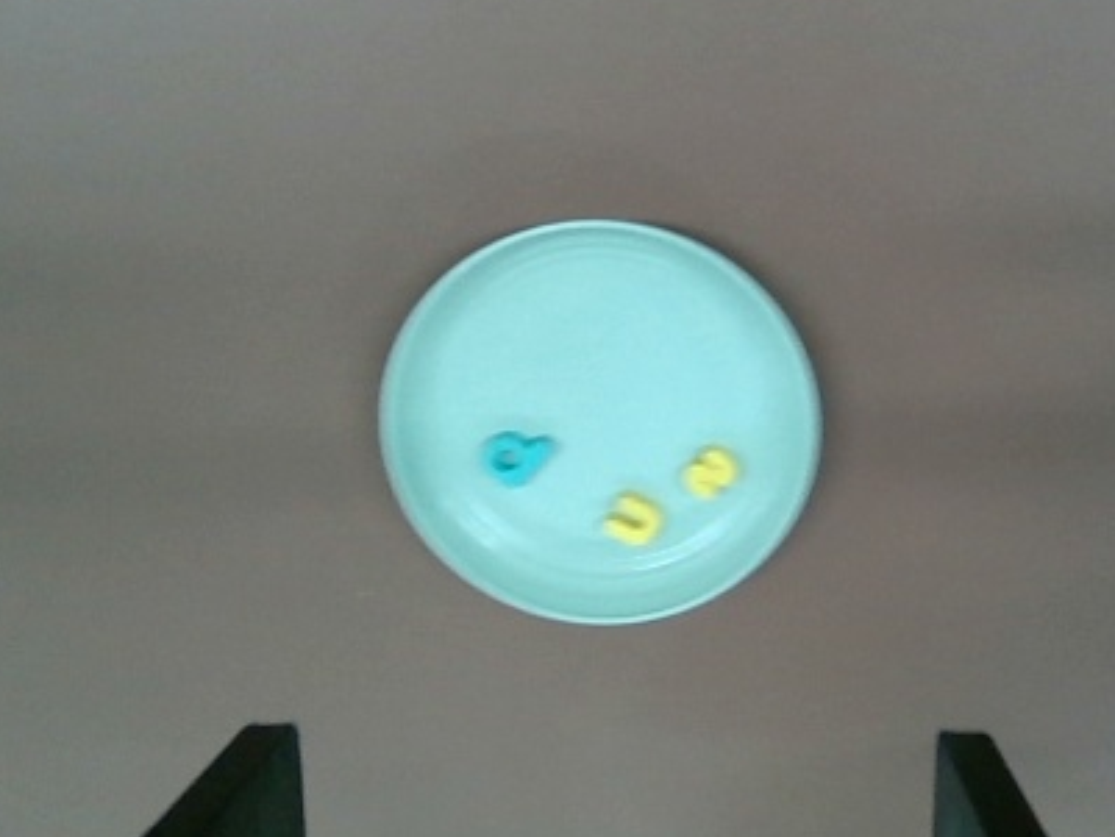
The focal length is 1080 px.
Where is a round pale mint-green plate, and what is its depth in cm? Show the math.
Pixel: (601, 412)
Endpoints: (382, 421), (818, 421)
Size in pixels = 818 − 382 = 436 px
Actual size ≈ 20.0 cm
Distance from the camera = focal length × actual size ÷ size in pixels = 1080 × 20.0 ÷ 436 = 49.5 cm
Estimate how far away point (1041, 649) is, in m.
0.55
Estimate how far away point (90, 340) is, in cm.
51.1
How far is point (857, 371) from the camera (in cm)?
50.7
